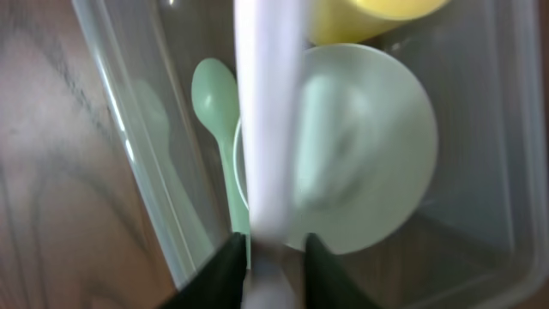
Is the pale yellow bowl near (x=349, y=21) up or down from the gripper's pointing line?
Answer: up
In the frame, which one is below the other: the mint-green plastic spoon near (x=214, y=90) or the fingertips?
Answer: the fingertips
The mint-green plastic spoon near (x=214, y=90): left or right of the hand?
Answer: left
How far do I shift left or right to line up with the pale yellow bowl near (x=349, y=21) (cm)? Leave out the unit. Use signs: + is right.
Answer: 3.7
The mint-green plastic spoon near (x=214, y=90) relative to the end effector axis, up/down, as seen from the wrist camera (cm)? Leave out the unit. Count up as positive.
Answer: 3.3
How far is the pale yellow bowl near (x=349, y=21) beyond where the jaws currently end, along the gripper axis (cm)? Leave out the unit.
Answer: 7.7
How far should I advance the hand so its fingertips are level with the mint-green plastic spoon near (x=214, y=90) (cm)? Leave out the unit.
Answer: 10.9
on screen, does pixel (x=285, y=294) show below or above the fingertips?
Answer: below
